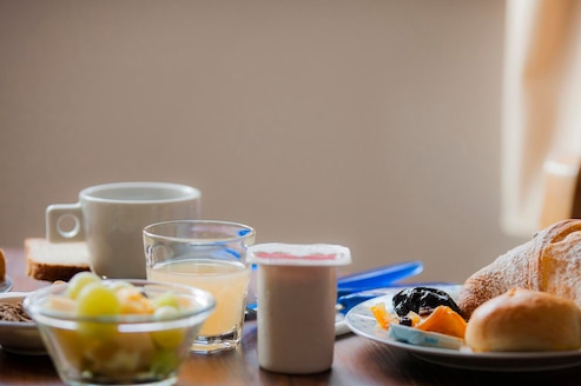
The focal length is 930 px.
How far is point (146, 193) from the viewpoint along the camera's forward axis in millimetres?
1288

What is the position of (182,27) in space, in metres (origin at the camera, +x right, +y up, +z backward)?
(-0.27, 0.41, -2.34)

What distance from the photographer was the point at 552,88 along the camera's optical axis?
226cm

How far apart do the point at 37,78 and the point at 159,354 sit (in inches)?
67.6

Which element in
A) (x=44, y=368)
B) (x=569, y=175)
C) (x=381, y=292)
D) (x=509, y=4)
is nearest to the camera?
(x=44, y=368)

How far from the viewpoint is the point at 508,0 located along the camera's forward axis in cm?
232

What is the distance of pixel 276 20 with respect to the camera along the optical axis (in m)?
2.35

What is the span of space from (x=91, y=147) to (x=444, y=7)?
37.9 inches

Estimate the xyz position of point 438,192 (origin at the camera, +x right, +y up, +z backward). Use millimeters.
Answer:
(390, 2, -2445)

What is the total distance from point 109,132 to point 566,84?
1.14 m

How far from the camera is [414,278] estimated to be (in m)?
2.33

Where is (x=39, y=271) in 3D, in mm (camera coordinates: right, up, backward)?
(-341, -107, -1274)

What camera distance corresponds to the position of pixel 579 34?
224cm

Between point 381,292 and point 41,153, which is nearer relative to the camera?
point 381,292

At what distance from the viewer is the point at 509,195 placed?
230 centimetres

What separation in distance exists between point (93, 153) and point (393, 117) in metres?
0.77

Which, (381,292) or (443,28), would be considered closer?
(381,292)

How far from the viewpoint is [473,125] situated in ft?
7.94

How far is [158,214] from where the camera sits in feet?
3.87

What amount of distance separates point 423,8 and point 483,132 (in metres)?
0.36

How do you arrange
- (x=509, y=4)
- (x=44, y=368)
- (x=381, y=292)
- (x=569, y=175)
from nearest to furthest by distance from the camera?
1. (x=44, y=368)
2. (x=381, y=292)
3. (x=569, y=175)
4. (x=509, y=4)

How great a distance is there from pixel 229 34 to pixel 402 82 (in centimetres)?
46
